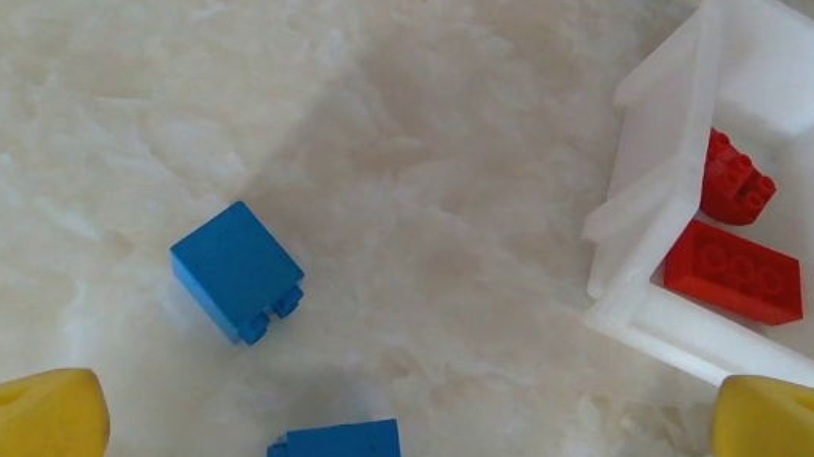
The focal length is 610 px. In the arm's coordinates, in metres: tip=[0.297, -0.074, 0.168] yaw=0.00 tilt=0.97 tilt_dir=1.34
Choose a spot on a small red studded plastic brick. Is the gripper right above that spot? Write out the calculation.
Small red studded plastic brick: at (718, 268)
Where the gripper would land: (285, 449)
Offset right in the image ≈ 0.198 m
Offset up in the image ≈ 0.085 m
Image right, in the arm's axes = (cos(yaw), sin(yaw)) = (cos(0.00), sin(0.00)) = (1.000, 0.000)
Image up, in the arm's axes = (-sin(yaw), cos(yaw)) = (0.000, 1.000)
Move = offset right × image right + offset up × image up = 0.198 × (1.000, 0.000) + 0.085 × (0.000, 1.000) = (0.198, 0.085) m
Goal = tip + move = (0.297, -0.074) + (0.198, 0.085) = (0.495, 0.011) m
Length of the move = √(0.198² + 0.085²) = 0.215 m
Lined up (within 0.02 m)? 0.215 ≥ 0.02, so no
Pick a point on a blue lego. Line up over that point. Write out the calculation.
Blue lego: at (230, 262)
Where the gripper would land: (285, 449)
Offset right in the image ≈ -0.026 m
Offset up in the image ≈ 0.062 m
Image right, in the arm's axes = (cos(yaw), sin(yaw)) = (cos(0.00), sin(0.00)) = (1.000, 0.000)
Image up, in the arm's axes = (-sin(yaw), cos(yaw)) = (0.000, 1.000)
Move = offset right × image right + offset up × image up = -0.026 × (1.000, 0.000) + 0.062 × (0.000, 1.000) = (-0.026, 0.062) m
Goal = tip + move = (0.297, -0.074) + (-0.026, 0.062) = (0.271, -0.012) m
Length of the move = √((-0.026)² + 0.062²) = 0.067 m
Lined up already (within 0.02 m)? 0.067 ≥ 0.02, so no
